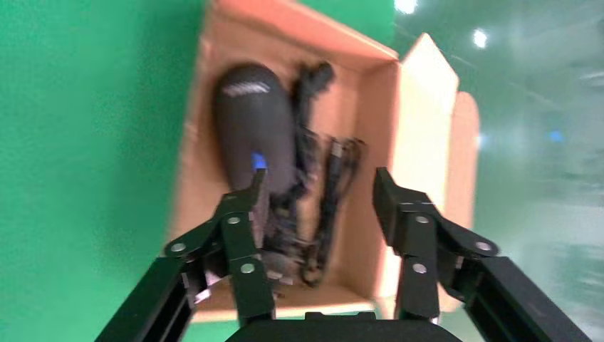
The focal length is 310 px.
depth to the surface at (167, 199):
9.6 inches
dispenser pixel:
not visible
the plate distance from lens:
not visible
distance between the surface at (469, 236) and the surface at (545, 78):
28.4 inches
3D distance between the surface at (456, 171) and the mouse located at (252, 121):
13.5 inches
